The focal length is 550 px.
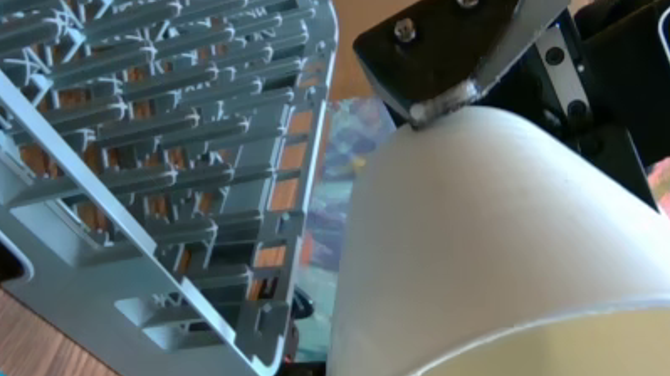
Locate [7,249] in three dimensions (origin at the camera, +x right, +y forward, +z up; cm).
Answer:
(-16.8, 27.5, -3.1)

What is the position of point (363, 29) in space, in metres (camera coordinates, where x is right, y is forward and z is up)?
(0.044, 0.849, 0.244)

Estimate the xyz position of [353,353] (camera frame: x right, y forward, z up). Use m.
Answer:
(0.003, 0.078, -0.024)

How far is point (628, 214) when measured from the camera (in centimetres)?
8.4

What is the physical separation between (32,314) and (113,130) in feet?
0.427

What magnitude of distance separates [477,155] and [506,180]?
0.011 metres

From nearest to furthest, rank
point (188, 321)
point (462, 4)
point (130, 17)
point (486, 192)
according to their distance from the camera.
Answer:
point (486, 192), point (462, 4), point (188, 321), point (130, 17)

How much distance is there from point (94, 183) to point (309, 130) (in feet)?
1.054

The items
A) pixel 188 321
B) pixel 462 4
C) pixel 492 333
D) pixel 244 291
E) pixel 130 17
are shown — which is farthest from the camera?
pixel 244 291

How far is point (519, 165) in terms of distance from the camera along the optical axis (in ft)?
0.320

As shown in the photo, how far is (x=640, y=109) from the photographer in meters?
0.186

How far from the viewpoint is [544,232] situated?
0.079 metres

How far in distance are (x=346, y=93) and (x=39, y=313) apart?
0.681 meters

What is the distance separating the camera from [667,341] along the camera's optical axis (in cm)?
10.7

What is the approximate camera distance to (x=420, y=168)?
0.351 feet

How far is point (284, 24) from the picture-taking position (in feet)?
2.212

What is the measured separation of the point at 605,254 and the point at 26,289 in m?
0.314

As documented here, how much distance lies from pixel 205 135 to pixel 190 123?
2.98 inches

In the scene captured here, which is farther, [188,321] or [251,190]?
[251,190]

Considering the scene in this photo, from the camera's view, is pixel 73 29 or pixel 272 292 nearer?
pixel 73 29

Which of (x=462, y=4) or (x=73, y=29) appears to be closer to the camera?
(x=462, y=4)

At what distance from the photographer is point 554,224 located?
0.081 meters

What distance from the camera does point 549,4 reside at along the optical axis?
0.147m
